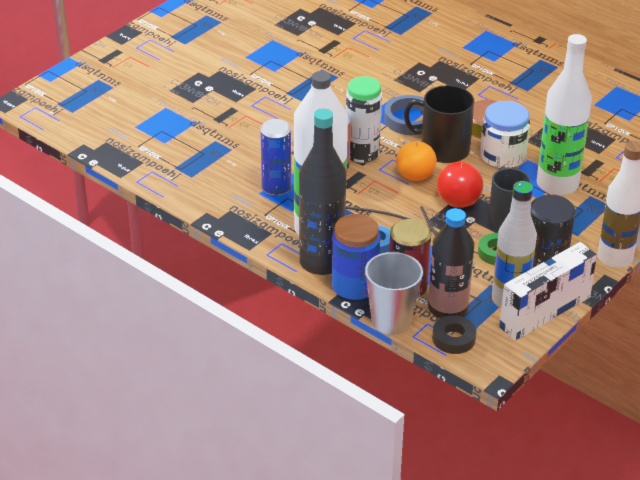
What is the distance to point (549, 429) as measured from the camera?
11.442 ft

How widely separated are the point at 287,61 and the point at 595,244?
0.770 meters

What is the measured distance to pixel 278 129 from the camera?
103.79 inches

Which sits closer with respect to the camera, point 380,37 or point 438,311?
point 438,311

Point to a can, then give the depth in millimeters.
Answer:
(551, 226), 2498 millimeters

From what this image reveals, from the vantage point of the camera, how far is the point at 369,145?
9.040 feet

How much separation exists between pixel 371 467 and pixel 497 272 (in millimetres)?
467

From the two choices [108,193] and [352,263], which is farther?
[108,193]

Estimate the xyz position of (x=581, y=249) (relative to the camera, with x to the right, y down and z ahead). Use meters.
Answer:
(0.419, 0.015, 2.460)

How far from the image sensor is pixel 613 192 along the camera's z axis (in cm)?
249.1

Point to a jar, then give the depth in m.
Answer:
(505, 134), 2.723 m

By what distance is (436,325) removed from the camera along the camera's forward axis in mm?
2433

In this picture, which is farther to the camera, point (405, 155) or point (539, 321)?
point (405, 155)

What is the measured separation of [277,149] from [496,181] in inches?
14.98

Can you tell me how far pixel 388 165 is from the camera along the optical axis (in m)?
2.781

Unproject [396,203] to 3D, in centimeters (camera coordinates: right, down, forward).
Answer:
(13.5, -6.4, 269.8)

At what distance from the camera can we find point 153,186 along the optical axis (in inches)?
107.45

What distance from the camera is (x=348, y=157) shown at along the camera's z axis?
2.749m

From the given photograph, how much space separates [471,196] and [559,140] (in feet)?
0.589
